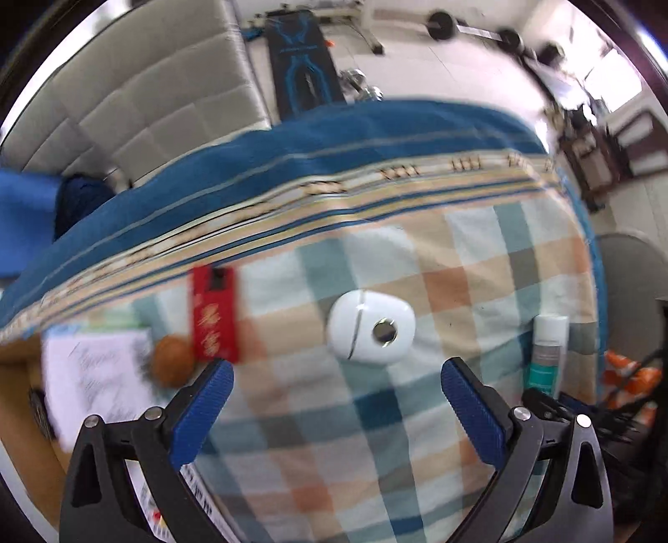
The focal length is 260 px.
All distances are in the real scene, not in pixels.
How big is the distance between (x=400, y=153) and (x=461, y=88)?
1514mm

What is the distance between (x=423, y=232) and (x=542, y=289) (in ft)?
0.378

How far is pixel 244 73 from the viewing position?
35.2 cm

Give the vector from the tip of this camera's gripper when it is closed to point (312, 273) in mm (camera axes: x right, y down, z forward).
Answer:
(-14, -41, 35)

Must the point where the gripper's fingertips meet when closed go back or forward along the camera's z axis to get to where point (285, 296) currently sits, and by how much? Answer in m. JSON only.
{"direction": "forward", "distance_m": 0.035}

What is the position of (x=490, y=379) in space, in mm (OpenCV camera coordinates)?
(122, 75, 165)

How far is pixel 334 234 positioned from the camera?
6.39 inches

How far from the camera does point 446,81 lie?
3.352 ft

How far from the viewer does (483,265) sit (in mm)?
160

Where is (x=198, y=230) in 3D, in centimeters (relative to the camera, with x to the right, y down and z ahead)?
(-9.9, -3.9, 16.4)

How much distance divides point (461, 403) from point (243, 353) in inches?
5.42

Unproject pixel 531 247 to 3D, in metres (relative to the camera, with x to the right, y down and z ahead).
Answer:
(0.153, -0.028, 0.155)

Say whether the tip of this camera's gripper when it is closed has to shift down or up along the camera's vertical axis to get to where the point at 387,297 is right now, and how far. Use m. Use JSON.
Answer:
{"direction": "up", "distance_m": 0.026}

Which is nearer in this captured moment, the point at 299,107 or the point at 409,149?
the point at 409,149

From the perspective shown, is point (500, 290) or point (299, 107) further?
point (299, 107)

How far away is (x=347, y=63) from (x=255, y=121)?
3.231 feet

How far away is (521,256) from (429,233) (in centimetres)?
8.0

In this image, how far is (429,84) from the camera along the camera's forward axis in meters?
1.010

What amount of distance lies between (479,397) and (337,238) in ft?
0.402

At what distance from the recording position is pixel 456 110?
16.1 cm

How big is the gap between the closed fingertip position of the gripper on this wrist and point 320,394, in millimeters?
53

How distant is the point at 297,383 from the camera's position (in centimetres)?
16.4

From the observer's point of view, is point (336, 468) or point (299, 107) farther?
point (299, 107)

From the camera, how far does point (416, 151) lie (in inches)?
6.21

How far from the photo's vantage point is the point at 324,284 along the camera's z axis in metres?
0.165
